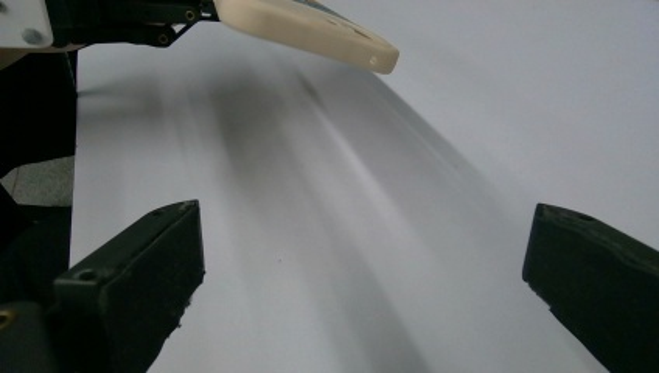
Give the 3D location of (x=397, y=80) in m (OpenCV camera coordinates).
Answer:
(0.057, -0.089, 0.281)

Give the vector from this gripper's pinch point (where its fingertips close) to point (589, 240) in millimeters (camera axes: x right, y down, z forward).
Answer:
(46, 5, -41)

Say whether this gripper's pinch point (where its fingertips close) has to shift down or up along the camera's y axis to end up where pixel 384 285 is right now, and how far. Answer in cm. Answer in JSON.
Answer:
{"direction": "down", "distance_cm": 4.7}

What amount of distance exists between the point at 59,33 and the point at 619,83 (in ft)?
1.17

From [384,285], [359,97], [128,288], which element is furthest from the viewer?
[359,97]

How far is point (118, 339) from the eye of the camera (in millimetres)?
58

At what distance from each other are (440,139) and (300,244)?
12.0cm

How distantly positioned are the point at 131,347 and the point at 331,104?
242 millimetres

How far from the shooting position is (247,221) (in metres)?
0.23

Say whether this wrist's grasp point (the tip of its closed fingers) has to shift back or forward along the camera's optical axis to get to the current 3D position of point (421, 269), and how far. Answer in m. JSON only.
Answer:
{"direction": "forward", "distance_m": 0.072}

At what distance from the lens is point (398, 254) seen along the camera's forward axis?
192 millimetres

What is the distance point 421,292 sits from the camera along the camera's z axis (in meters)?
0.18

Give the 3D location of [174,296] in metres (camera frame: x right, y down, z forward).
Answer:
(-0.035, 0.025, 0.077)

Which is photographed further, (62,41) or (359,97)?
(359,97)

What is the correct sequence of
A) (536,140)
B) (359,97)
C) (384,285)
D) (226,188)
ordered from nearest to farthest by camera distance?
(384,285) → (536,140) → (226,188) → (359,97)

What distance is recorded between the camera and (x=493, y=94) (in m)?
0.25

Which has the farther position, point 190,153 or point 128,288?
point 190,153

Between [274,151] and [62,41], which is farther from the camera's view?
[274,151]

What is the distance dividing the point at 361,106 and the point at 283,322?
17.2 centimetres

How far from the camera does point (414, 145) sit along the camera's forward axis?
0.24 metres

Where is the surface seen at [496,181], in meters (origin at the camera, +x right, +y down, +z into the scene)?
(0.103, -0.003, 0.207)

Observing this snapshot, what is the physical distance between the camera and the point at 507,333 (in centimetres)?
15.8

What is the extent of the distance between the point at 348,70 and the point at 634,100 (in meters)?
0.21

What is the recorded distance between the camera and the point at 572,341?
0.497ft

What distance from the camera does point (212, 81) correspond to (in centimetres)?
34.1

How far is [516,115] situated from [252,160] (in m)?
0.19

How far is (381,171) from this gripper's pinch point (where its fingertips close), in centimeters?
12.1
